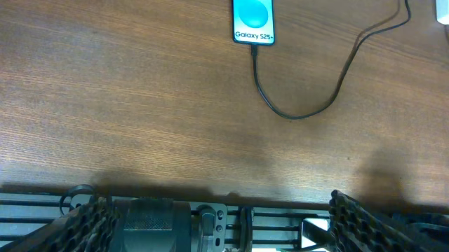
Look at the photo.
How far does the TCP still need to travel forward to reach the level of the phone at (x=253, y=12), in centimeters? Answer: 37
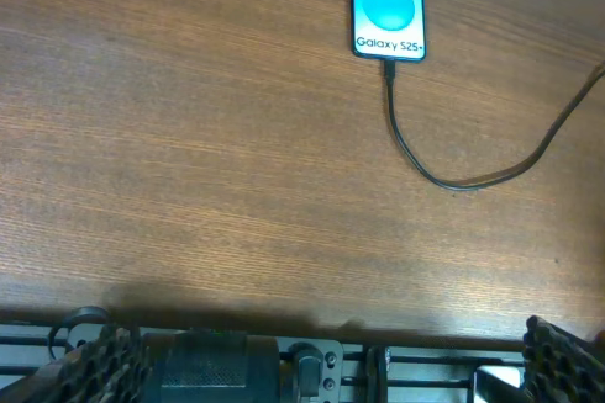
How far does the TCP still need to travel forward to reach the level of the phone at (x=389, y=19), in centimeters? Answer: 36
